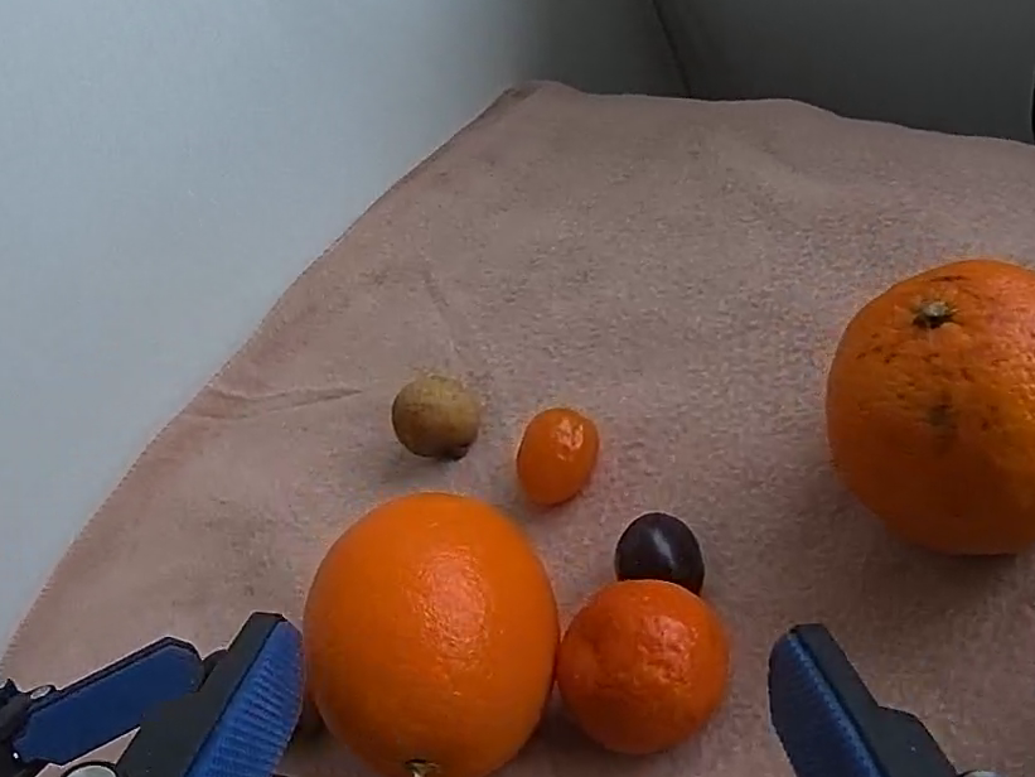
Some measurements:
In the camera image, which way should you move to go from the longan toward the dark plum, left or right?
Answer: Right.
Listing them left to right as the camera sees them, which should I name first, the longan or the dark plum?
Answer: The longan.
